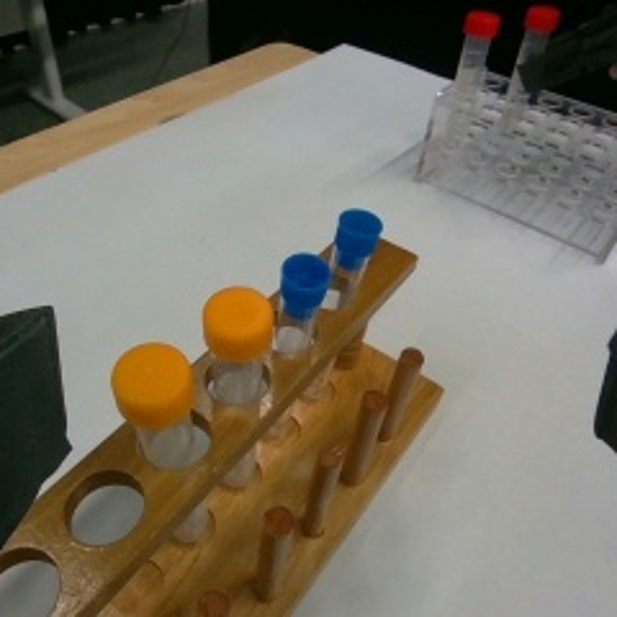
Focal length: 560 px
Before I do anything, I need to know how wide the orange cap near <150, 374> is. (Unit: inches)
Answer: The real width of the orange cap near <150, 374> is roughly 0.8 inches.
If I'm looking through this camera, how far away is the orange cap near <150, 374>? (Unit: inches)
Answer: Along the camera's viewing axis, the orange cap near <150, 374> is 5.7 inches out.
